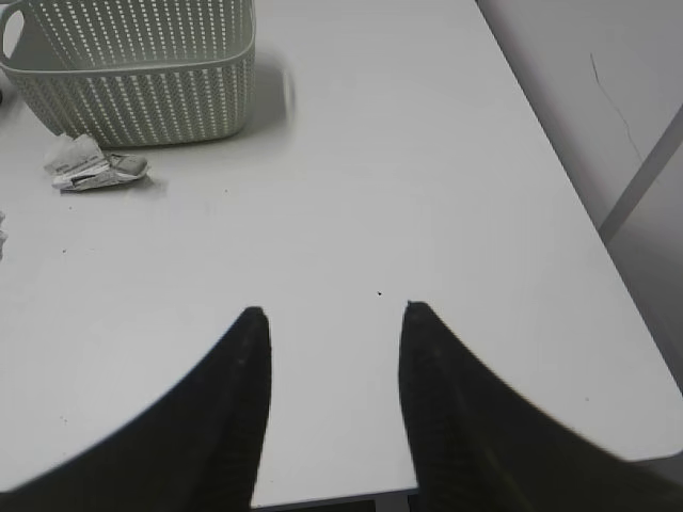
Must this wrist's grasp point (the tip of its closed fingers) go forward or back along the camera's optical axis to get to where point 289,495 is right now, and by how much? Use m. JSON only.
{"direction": "forward", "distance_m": 0.184}

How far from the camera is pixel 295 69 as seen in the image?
0.559 meters

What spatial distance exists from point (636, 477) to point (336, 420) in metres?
0.288

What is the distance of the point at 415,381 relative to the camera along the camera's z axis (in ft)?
0.340

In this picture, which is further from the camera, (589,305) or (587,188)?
(587,188)

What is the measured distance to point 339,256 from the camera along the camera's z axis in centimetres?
40.9

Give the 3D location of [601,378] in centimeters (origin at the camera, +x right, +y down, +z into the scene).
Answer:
(17.2, 9.5, 35.4)

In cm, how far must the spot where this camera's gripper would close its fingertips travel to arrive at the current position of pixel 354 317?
25.7

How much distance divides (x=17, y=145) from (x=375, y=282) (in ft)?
1.146

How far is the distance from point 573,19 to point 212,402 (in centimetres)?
52.7

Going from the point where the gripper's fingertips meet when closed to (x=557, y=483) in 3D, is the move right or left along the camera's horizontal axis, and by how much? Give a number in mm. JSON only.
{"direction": "right", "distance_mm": 25}

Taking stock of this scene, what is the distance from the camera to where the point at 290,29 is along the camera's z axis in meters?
0.606

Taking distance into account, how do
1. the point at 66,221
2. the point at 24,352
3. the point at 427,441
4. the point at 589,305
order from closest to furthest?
the point at 427,441, the point at 24,352, the point at 589,305, the point at 66,221

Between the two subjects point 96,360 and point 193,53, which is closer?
point 96,360

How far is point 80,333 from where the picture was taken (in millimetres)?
364

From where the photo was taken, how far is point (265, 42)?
58.9 centimetres

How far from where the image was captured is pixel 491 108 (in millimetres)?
525

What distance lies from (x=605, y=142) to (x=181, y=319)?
1.257 feet

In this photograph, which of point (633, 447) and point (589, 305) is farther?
point (589, 305)

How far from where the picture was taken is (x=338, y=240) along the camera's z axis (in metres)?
0.418

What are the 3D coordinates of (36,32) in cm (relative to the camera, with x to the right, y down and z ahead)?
(-27.8, -18.4, 47.7)

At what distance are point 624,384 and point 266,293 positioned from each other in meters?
0.253

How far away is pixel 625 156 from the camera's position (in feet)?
1.440

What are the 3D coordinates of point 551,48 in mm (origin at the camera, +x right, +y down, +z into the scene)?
(209, -189, 533)

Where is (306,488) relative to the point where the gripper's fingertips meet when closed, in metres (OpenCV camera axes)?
(-0.020, 0.122, 0.186)

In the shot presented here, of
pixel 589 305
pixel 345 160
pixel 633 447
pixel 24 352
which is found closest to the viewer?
pixel 633 447

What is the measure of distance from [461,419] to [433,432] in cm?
1.9
